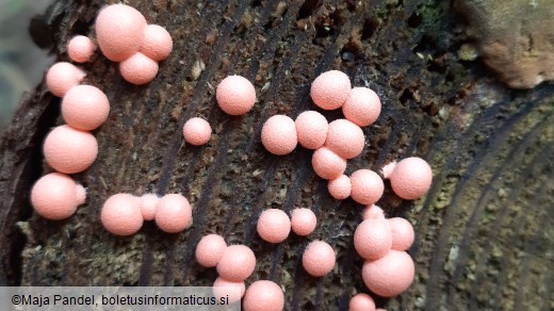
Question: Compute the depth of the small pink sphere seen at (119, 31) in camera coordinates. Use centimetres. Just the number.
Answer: 12.6

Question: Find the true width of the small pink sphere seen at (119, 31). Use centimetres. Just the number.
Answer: 1.0

